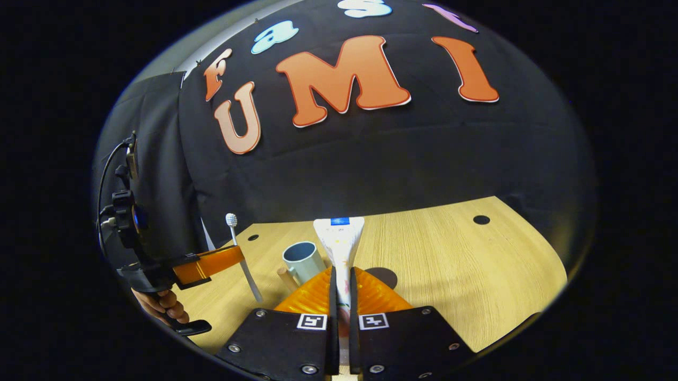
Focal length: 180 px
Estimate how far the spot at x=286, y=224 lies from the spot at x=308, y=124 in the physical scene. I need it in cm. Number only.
43.4
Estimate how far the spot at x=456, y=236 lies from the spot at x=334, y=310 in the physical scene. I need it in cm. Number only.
37.6
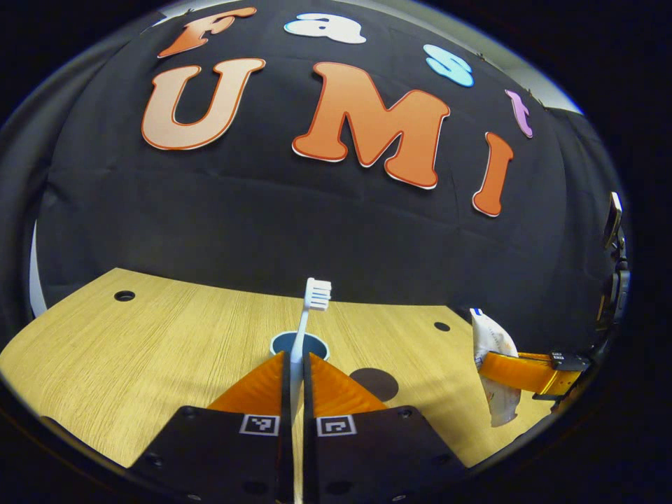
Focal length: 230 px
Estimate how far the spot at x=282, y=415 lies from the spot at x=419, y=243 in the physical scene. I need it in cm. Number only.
60.1
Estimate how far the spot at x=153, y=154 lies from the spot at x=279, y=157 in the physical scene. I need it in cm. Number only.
30.1
